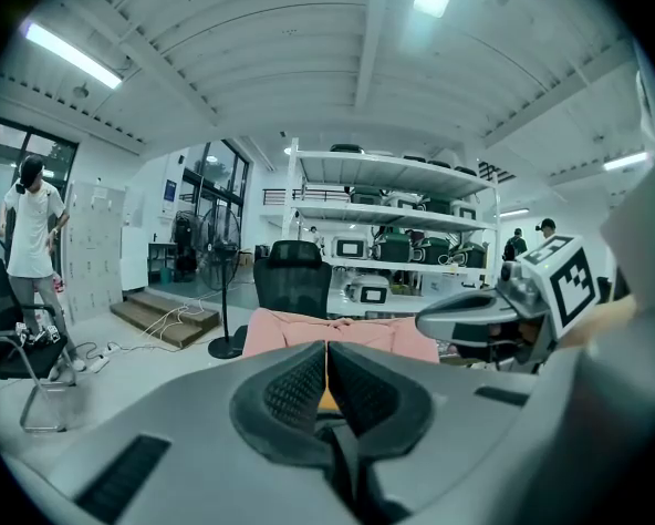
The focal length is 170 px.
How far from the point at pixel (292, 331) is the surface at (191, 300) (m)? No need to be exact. About 2.4 m.
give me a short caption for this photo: A gripper's view of a bright workshop with metal shelves, a standing fan and a few people around.
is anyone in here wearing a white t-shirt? Yes, the person standing on the left is wearing one.
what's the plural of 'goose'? geese
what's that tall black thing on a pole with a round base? It's a standing fan.
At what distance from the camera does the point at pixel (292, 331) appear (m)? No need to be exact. About 0.6 m.
